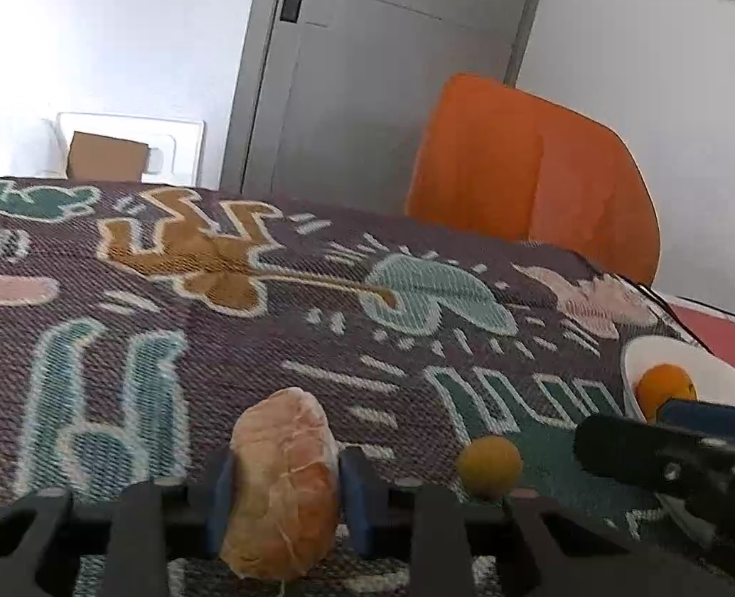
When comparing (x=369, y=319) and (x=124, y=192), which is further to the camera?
(x=124, y=192)

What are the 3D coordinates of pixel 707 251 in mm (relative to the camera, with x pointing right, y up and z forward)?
(729, 109, 955)

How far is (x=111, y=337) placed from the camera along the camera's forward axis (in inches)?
8.95

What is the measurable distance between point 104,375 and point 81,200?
211 millimetres

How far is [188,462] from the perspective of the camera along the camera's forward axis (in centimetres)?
18.1

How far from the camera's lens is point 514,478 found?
0.21 meters

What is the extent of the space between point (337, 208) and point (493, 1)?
4.787 feet

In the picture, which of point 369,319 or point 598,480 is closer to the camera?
point 598,480

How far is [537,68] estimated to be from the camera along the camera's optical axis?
1560mm

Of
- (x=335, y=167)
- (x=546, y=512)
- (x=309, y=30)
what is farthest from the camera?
(x=335, y=167)

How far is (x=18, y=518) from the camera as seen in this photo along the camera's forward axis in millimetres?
72

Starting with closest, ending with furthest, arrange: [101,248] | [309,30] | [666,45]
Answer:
[101,248]
[666,45]
[309,30]

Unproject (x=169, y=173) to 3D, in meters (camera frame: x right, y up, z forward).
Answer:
(-0.600, 0.394, 1.525)

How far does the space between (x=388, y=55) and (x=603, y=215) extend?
1.00 metres

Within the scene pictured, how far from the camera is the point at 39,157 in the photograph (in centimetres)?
123.8

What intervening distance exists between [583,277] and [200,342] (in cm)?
40.4

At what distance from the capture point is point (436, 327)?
1.086 ft

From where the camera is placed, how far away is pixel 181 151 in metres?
1.51

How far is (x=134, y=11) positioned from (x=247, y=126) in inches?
20.11

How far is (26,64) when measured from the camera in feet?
4.09

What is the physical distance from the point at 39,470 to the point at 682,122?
130.2 cm

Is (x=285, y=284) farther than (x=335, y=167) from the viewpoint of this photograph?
No

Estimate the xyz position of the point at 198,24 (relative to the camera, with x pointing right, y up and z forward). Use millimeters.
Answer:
(-465, 817, 1352)
